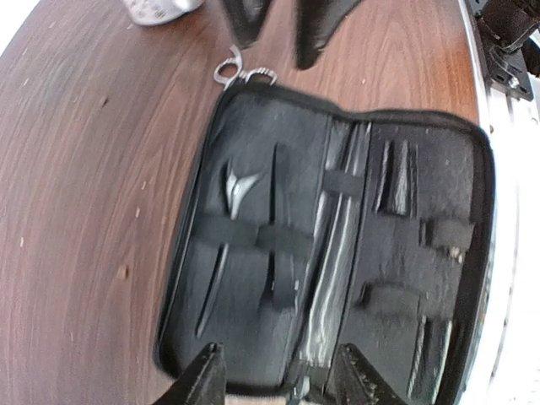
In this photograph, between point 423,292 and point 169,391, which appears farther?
point 423,292

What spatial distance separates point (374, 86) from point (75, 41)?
0.37 metres

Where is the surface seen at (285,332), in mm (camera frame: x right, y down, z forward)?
(6, 80, 176)

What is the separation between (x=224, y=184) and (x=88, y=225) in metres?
0.13

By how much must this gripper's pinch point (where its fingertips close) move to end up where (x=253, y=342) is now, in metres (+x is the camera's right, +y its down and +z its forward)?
(-0.017, 0.033, 0.080)

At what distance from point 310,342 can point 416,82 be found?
0.23 m

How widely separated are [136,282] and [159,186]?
0.08 metres

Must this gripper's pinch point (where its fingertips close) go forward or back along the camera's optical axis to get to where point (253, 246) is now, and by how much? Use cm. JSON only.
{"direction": "forward", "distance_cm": 8.5}

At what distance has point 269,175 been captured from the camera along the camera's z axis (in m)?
0.19

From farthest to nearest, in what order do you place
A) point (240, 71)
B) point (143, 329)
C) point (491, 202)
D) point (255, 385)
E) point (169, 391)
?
point (240, 71), point (143, 329), point (255, 385), point (491, 202), point (169, 391)

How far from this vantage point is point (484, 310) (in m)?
0.18

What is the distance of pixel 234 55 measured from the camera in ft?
0.77

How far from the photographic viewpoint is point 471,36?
0.765 ft

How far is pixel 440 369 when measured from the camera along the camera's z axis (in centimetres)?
13.6

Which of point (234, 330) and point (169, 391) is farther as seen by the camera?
point (234, 330)

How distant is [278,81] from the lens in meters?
0.23

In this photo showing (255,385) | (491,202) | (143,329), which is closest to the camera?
(491,202)

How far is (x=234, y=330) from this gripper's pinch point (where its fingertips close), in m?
0.09

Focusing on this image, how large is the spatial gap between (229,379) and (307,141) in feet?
0.57

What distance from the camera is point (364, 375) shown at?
0.07 metres

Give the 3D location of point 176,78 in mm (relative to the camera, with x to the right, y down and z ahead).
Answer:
(-93, -123, 232)

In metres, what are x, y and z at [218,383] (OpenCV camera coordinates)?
(-0.021, 0.062, 0.088)

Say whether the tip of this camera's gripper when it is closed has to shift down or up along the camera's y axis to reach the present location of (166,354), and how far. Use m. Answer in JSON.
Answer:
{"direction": "down", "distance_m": 0.042}

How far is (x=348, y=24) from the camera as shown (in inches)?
9.36

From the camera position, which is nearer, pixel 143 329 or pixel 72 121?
pixel 143 329

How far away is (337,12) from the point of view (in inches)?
4.58

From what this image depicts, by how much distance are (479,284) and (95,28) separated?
469 mm
